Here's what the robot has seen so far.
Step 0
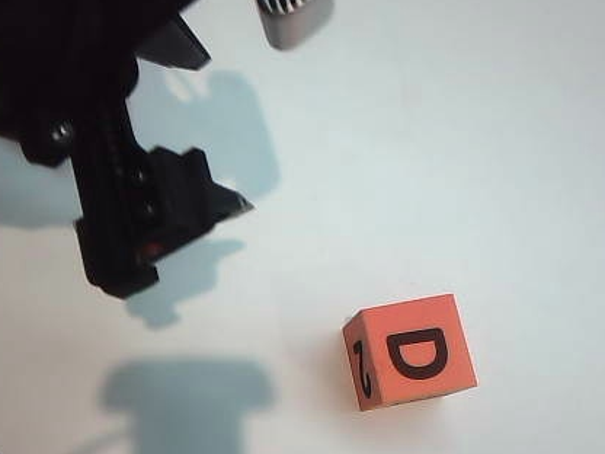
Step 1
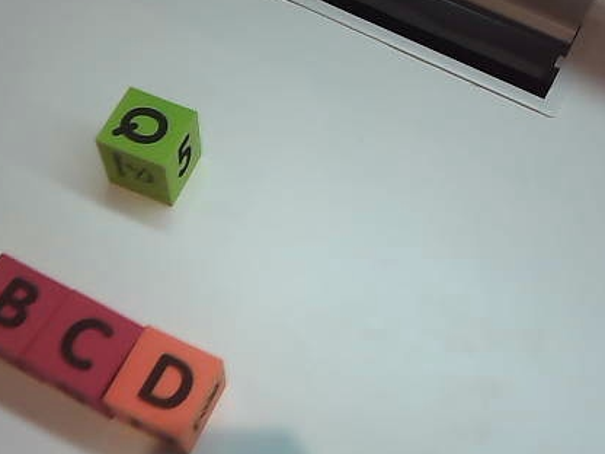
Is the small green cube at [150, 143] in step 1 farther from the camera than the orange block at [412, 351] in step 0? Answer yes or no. Yes
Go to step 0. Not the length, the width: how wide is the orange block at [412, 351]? 6.7 centimetres
